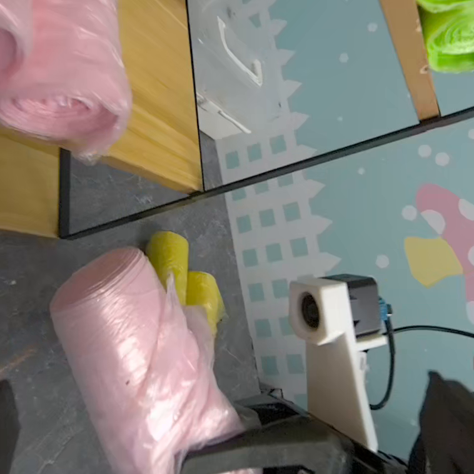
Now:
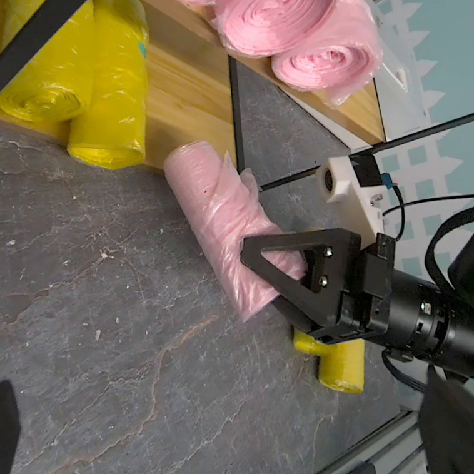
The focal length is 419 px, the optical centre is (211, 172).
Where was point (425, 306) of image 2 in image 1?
moved
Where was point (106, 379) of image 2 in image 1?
out of view
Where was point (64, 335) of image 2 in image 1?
out of view
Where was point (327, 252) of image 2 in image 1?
moved
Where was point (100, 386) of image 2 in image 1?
out of view
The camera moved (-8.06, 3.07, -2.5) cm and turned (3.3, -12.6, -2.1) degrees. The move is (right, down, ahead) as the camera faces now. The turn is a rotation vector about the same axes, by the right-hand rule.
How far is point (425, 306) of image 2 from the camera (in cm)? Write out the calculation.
Match in image 1: it moved, so can't triangulate
Depth ≈ 29.8 cm
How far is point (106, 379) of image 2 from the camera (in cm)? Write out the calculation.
Match in image 1: out of view, so can't triangulate
Depth ≈ 29.8 cm
